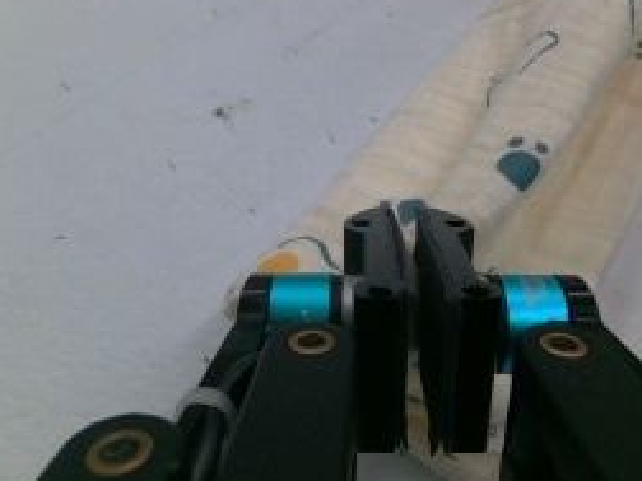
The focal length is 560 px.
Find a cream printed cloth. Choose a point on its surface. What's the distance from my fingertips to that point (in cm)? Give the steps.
Where the fingertips would meet: pixel (396, 265), depth ~ 11.4 cm
Cream printed cloth: pixel (523, 143), depth ~ 13.6 cm
Forward = object depth - fingertip depth = 13.6 - 11.4 = 2.2 cm
Right of the fingertips ~ 3.3 cm
Down from the fingertips ~ -2.9 cm
Total distance = sqrt(forward**2 + right**2 + down**2) = sqrt(2.2**2 + 3.3**2 + (-2.9)**2) = 4.9 cm
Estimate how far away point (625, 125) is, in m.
0.188
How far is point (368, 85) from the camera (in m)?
0.202
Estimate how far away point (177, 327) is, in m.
0.144
